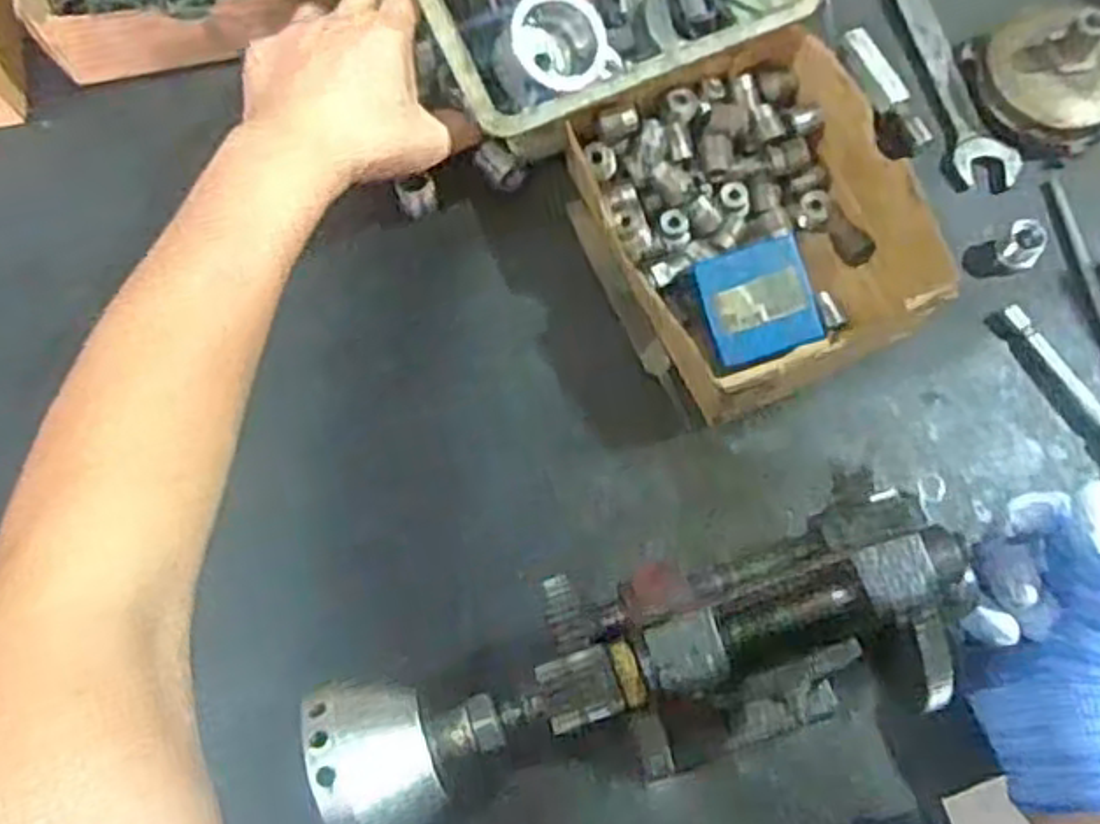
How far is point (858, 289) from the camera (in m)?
0.465
